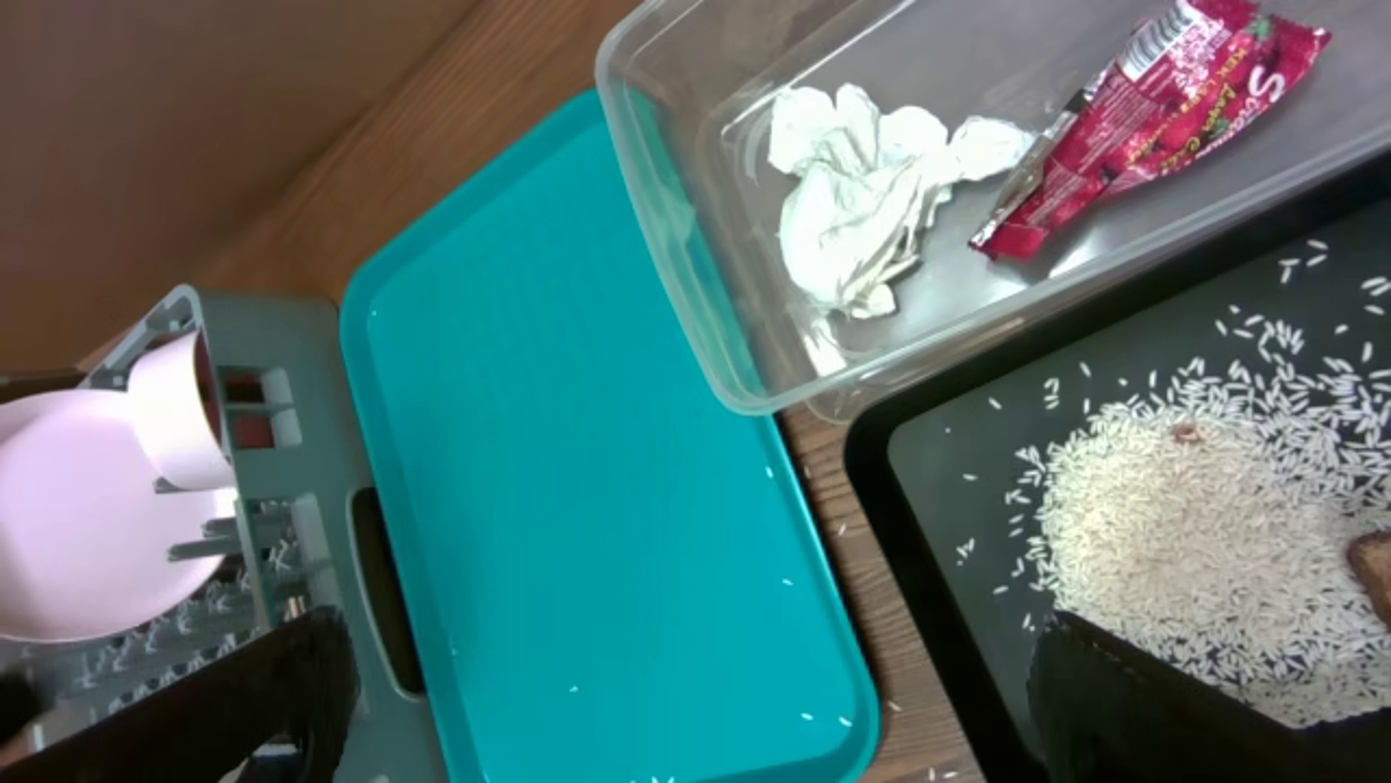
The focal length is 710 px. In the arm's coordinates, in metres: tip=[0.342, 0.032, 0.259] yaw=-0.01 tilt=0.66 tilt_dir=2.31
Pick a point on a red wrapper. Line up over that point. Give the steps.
Red wrapper: at (1213, 57)
Where the gripper would land: (958, 481)
Offset right in the picture ≈ 0.099 m
Offset up in the picture ≈ 0.170 m
Picture right, in the arm's axes = (cos(yaw), sin(yaw)) = (cos(-0.01), sin(-0.01)) = (1.000, -0.010)
Picture up, in the arm's axes = (-sin(yaw), cos(yaw)) = (0.010, 1.000)
Move = offset right × picture right + offset up × picture up = 0.099 × (1.000, -0.010) + 0.170 × (0.010, 1.000) = (0.101, 0.169) m
Target = tip + move = (0.342, 0.032) + (0.101, 0.169) = (0.443, 0.201) m
Distance to move = √(0.101² + 0.169²) = 0.197 m
Lined up before the move (within 0.02 m)? 0.197 ≥ 0.02, so no
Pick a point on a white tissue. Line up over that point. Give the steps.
White tissue: at (876, 164)
Where the gripper would land: (958, 481)
Offset right in the picture ≈ -0.032 m
Offset up in the picture ≈ 0.149 m
Picture right, in the arm's axes = (cos(yaw), sin(yaw)) = (cos(-0.01), sin(-0.01)) = (1.000, -0.010)
Picture up, in the arm's axes = (-sin(yaw), cos(yaw)) = (0.010, 1.000)
Move = offset right × picture right + offset up × picture up = -0.032 × (1.000, -0.010) + 0.149 × (0.010, 1.000) = (-0.031, 0.149) m
Target = tip + move = (0.342, 0.032) + (-0.031, 0.149) = (0.311, 0.181) m
Distance to move = √((-0.031)² + 0.149²) = 0.152 m
Lined up before the move (within 0.02 m)? 0.152 ≥ 0.02, so no
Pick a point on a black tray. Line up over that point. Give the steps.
Black tray: at (1137, 329)
Where the gripper would land: (958, 481)
Offset right in the picture ≈ 0.073 m
Offset up in the picture ≈ 0.067 m
Picture right, in the arm's axes = (cos(yaw), sin(yaw)) = (cos(-0.01), sin(-0.01)) = (1.000, -0.010)
Picture up, in the arm's axes = (-sin(yaw), cos(yaw)) = (0.010, 1.000)
Move = offset right × picture right + offset up × picture up = 0.073 × (1.000, -0.010) + 0.067 × (0.010, 1.000) = (0.074, 0.066) m
Target = tip + move = (0.342, 0.032) + (0.074, 0.066) = (0.416, 0.098) m
Distance to move = √(0.074² + 0.066²) = 0.099 m
Lined up before the move (within 0.02 m)? 0.099 ≥ 0.02, so no
